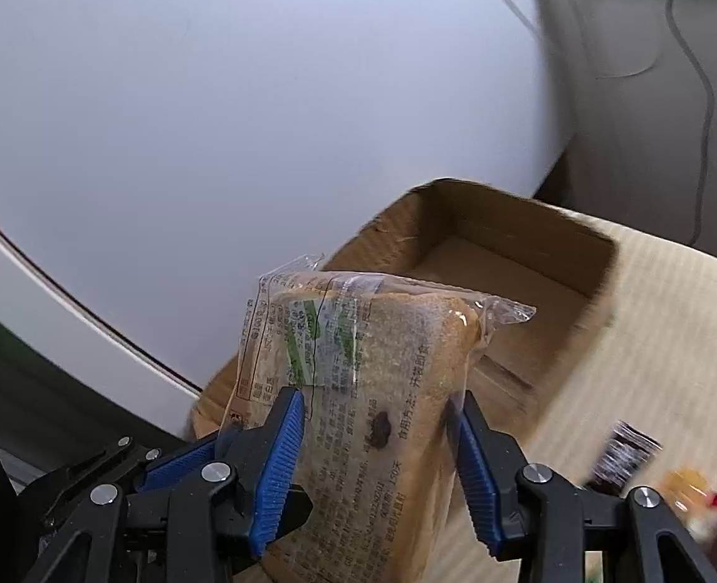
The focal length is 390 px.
depth reading for the white panel located at (181, 125) (centimetres) = 20.3
distance from camera to point (291, 56) (centimetres) = 23.0
point (385, 200)/point (185, 385) farther from lens = point (385, 200)
point (212, 504) depth value (centimetres) = 6.4
camera-to-point (158, 315) distance (centimetres) = 23.3
range point (185, 385) to the white panel located at (181, 125) (centimetres) = 18.1
point (679, 292) z distance from camera (centimetres) = 19.4
point (210, 415) observed depth (centimetres) = 25.4
